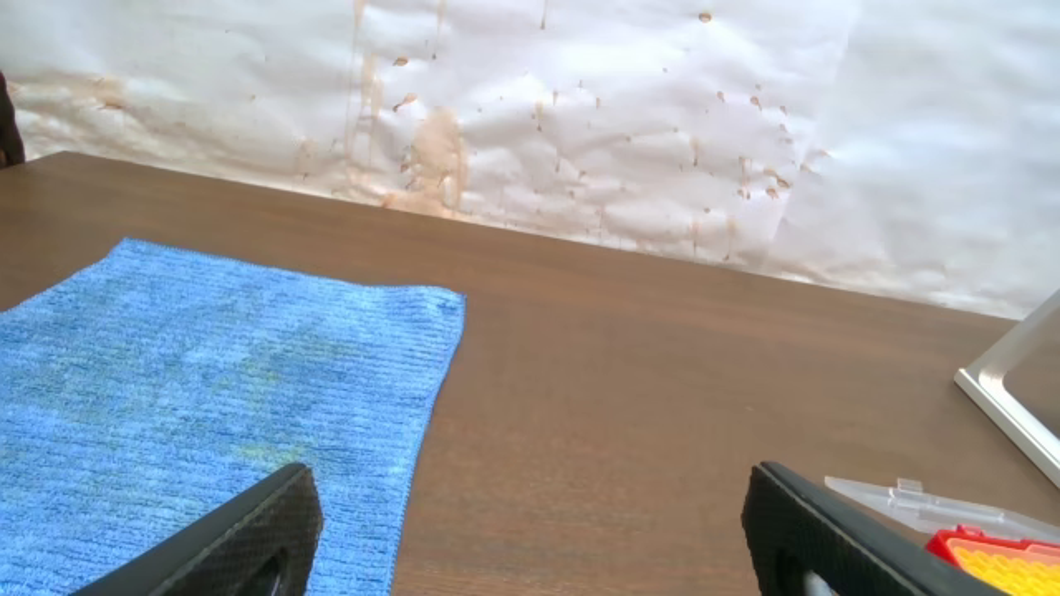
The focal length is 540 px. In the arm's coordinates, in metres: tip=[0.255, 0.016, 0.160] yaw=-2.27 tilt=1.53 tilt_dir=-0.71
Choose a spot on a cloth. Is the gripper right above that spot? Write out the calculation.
Cloth: at (201, 370)
Going straight down, the gripper lands: below the image
Offset right in the image ≈ -0.193 m
Offset up in the image ≈ 0.200 m
Image right, in the arm's axes = (cos(yaw), sin(yaw)) = (cos(-2.27), sin(-2.27)) = (-0.644, -0.765)
Image up, in the arm's axes = (-sin(yaw), cos(yaw)) = (0.765, -0.644)
Move = offset right × image right + offset up × image up = -0.193 × (-0.644, -0.765) + 0.200 × (0.765, -0.644) = (0.277, 0.019) m
New position = tip + move = (0.255, 0.016) + (0.277, 0.019) = (0.532, 0.035) m
Distance to move = √(0.277² + 0.019²) = 0.278 m
Lined up (within 0.02 m)? 0.278 ≥ 0.02, so no
